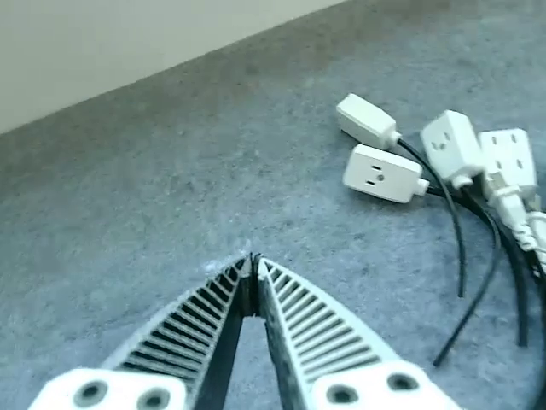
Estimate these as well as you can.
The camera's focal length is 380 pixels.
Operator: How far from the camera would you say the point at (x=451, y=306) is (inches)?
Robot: Approx. 9.8 inches
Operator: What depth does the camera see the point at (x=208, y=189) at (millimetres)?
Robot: Approx. 345 millimetres
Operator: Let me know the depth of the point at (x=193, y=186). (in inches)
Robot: Approx. 13.8 inches
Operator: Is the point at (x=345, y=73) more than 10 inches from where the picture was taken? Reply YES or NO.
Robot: YES
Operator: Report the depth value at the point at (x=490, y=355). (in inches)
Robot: Approx. 9.1 inches
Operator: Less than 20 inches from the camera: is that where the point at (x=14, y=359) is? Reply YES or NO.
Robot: YES
